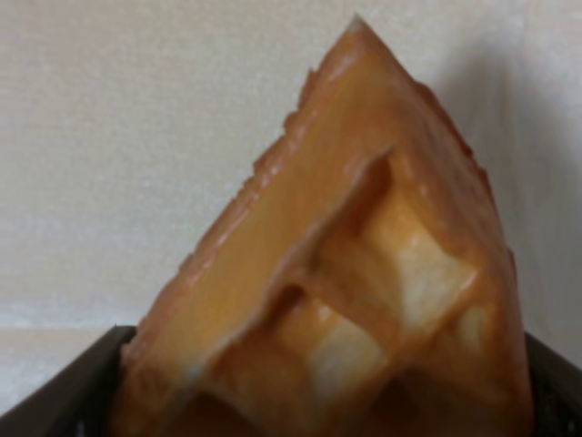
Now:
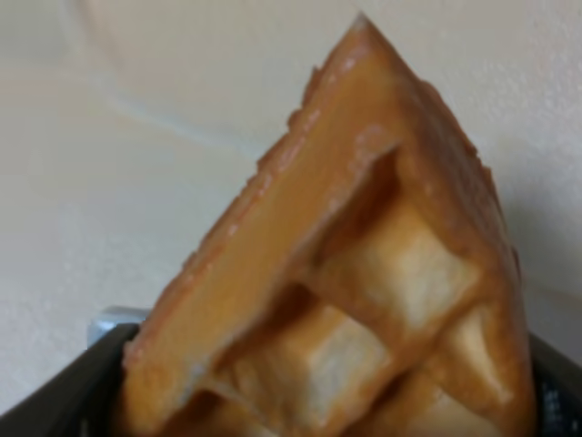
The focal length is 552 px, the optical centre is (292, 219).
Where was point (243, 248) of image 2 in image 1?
moved
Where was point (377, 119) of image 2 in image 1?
moved
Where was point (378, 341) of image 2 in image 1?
moved
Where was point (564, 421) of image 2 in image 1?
on the gripper
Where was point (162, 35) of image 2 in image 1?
out of view
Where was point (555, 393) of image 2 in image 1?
on the gripper
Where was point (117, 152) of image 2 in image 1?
out of view
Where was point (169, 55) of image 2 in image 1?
out of view
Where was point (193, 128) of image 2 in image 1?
out of view
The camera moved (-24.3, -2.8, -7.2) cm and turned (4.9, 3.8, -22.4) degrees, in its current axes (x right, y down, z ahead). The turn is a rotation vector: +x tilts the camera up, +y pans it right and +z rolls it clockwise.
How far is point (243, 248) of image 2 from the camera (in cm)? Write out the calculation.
Match in image 1: it moved, so can't triangulate
Estimated depth ≈ 7.9 cm
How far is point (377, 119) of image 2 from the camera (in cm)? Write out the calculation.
Match in image 1: it moved, so can't triangulate
Estimated depth ≈ 7.5 cm
